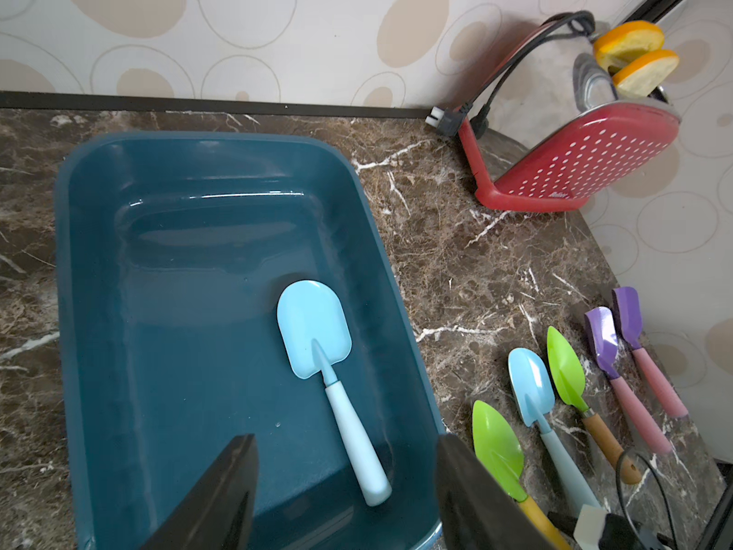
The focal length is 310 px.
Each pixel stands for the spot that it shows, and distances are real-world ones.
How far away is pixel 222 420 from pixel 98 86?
1.179ft

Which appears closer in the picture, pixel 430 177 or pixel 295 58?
pixel 295 58

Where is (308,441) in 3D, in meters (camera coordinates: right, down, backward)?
(-0.054, 0.143, -0.281)

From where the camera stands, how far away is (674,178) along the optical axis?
59.2 centimetres

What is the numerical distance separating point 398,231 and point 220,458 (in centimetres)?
36.9

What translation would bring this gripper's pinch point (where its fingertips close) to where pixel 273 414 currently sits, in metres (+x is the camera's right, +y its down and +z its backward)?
(-0.078, 0.069, -0.180)

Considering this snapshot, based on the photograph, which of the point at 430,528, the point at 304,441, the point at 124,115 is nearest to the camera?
the point at 430,528

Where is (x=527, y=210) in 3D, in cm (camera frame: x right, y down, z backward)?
(27.4, -10.4, -54.9)

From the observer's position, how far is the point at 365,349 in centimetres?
33.1

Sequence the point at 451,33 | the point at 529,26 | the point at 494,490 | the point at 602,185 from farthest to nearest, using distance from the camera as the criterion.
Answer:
the point at 602,185, the point at 529,26, the point at 451,33, the point at 494,490

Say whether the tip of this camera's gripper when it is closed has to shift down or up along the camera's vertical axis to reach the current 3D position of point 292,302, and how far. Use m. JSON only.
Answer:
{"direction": "up", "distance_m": 0.025}

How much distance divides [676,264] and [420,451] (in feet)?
2.111

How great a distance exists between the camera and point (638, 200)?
0.638m

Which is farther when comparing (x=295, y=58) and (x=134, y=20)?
(x=295, y=58)

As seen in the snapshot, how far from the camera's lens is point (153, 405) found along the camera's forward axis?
9.41 inches

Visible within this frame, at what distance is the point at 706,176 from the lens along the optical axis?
562mm

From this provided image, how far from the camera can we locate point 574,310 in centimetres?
54.0

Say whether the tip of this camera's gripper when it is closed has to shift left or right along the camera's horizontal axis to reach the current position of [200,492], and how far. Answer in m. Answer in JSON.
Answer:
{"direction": "left", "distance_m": 0.031}

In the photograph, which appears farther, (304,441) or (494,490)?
(304,441)

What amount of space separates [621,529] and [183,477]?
348 millimetres

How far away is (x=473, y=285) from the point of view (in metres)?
0.453

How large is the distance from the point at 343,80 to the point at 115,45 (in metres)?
0.278

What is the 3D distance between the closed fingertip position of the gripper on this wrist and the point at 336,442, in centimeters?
22.2

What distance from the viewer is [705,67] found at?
0.540 m

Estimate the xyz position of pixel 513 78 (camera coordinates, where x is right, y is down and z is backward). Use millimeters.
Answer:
(208, -263, -455)

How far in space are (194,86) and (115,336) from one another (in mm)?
293

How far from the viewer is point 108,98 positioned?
1.050 ft
